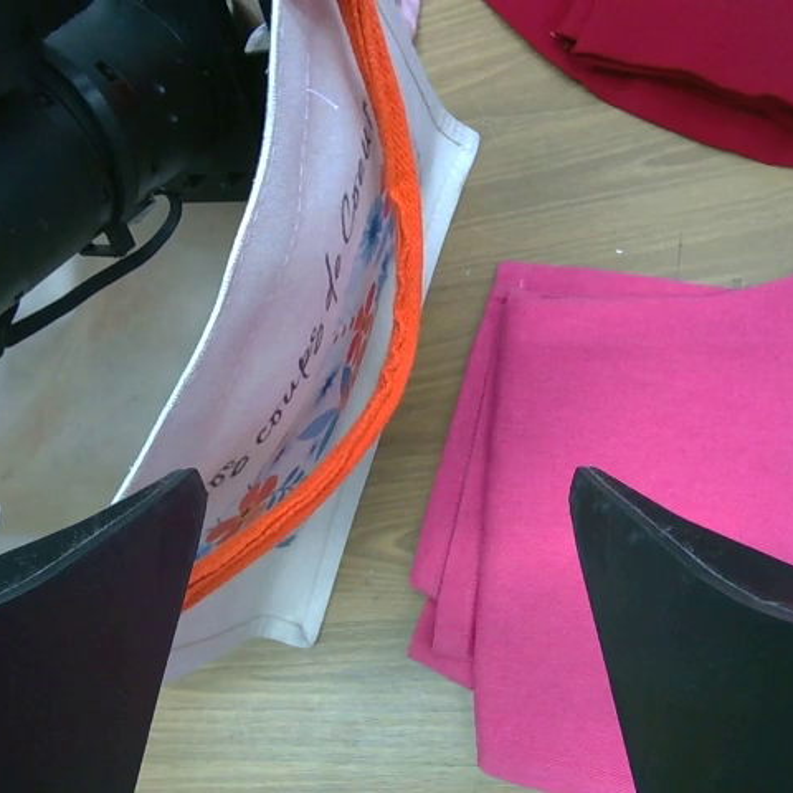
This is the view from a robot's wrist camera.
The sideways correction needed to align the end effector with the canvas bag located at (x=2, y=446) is 17.9 cm left.
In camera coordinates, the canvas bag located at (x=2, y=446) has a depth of 29.4 cm.
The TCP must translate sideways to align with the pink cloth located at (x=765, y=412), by 18.4 cm right.
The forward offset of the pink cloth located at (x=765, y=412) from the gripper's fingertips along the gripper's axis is 11.9 cm.
